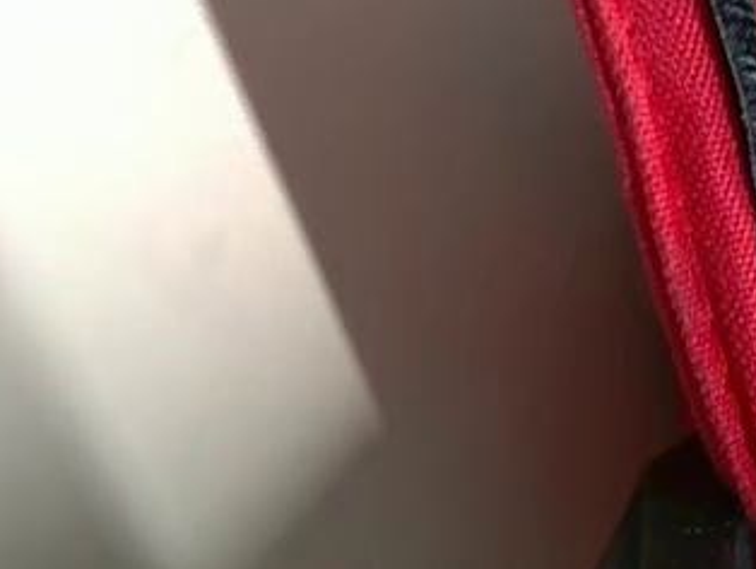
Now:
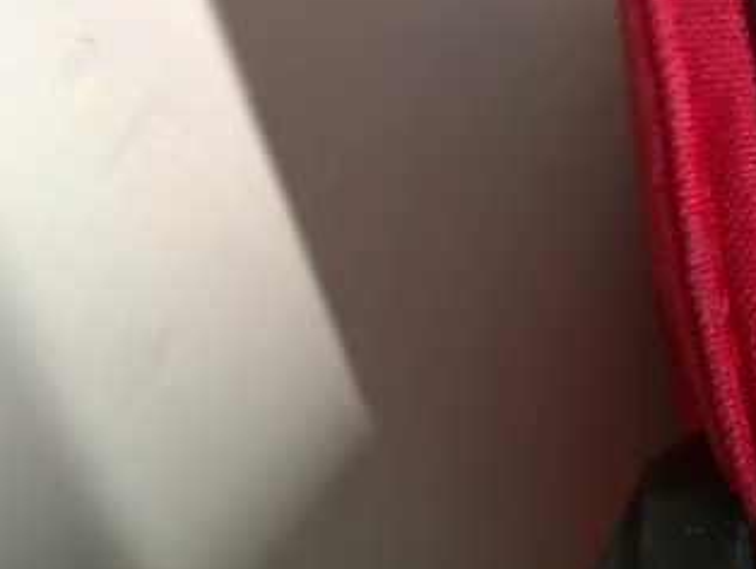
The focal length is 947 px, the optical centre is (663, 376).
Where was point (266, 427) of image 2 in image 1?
[269, 412]
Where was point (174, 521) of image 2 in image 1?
[180, 510]
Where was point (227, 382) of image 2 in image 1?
[229, 368]
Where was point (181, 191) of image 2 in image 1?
[178, 175]
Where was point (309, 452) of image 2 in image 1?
[313, 435]
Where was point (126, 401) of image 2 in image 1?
[128, 392]
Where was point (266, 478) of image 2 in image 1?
[270, 463]
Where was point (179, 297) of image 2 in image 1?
[178, 284]
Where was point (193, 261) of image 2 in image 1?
[192, 247]
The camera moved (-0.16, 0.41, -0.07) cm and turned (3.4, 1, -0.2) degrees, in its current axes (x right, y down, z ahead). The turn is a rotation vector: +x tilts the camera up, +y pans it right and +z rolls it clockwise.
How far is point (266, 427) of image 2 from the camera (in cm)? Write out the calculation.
In image 1: (269, 412)
Lens distortion: small
Corrected for the turn = (269, 412) rotated by (-3.4, -1, 0.2) degrees = (248, 468)
Disparity in y = 468 − 427 = 41 px
Pixels from centre = 468 − 376 = 92 px
Depth = (focal length × move down − pixels from centre × move ahead) / disparity = (947 × 0.41 − 92 × (-0.07)) / 41 = (388.27 − (-6.44)) / 41 = 394.71 / 41 = 9.6 cm
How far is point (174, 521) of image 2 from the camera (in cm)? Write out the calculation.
In image 1: (180, 510)
Lens distortion: too large to triangulate
Depth by eye ≈ 8.6 cm
